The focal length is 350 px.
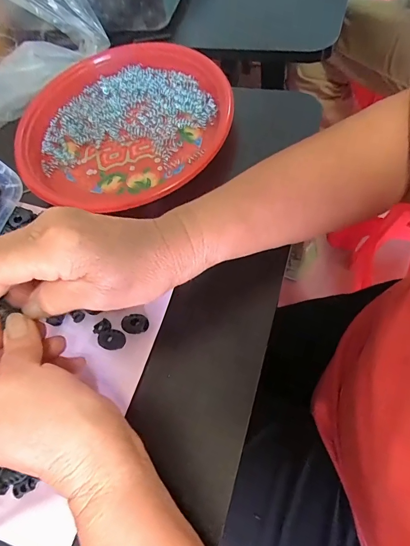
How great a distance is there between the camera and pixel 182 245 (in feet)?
0.74

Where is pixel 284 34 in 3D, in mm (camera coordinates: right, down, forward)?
(193, -578, 835)

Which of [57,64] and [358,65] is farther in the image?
[358,65]

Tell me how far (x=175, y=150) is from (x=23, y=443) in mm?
298

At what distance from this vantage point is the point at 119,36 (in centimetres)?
46.6

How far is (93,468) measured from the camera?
7.05 inches

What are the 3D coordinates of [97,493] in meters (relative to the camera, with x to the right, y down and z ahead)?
(-0.055, 0.113, 0.176)

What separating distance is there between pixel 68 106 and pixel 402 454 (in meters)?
0.47

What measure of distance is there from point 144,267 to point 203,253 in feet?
0.14

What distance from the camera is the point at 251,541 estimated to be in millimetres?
342

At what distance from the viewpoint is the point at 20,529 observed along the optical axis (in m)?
0.25

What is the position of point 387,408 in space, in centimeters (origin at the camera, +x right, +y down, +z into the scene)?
(12.2, 9.0, 23.0)

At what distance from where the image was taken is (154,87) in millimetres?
405

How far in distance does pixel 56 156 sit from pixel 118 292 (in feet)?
0.87

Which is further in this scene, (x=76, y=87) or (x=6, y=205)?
(x=76, y=87)

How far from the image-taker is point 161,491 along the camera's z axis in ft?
0.68

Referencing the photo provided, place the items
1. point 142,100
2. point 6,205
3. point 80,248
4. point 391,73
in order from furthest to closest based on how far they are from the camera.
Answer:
point 391,73, point 142,100, point 6,205, point 80,248

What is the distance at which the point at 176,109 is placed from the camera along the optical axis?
38.7cm

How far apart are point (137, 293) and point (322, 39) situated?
905mm

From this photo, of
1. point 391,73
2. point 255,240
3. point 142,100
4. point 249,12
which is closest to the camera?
point 255,240

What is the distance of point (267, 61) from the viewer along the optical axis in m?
0.43

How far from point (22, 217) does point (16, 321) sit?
167 millimetres

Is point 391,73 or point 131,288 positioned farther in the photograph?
point 391,73
